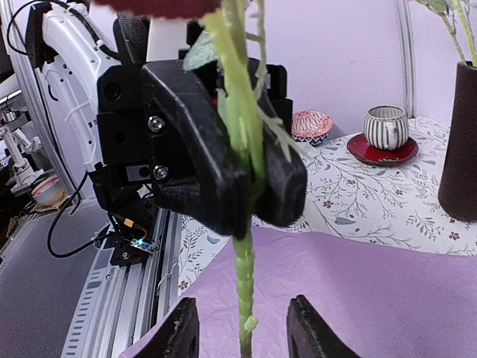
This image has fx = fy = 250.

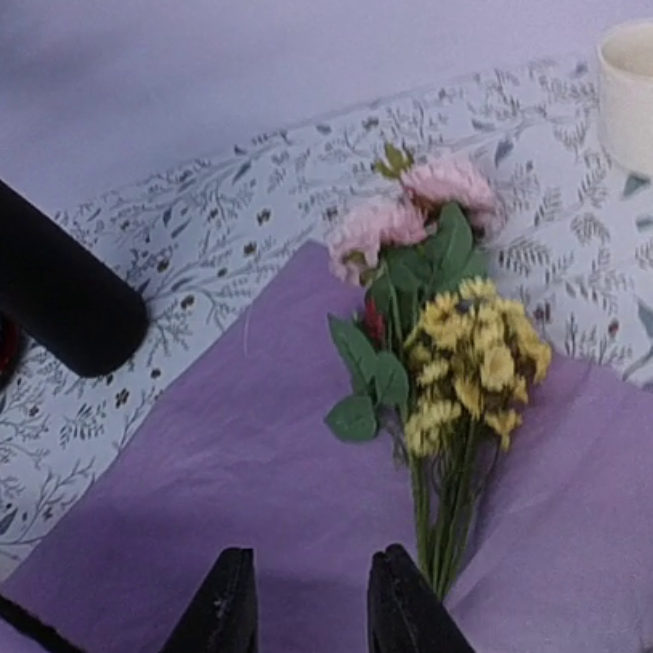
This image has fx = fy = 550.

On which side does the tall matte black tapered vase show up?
left
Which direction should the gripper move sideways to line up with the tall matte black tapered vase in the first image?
right
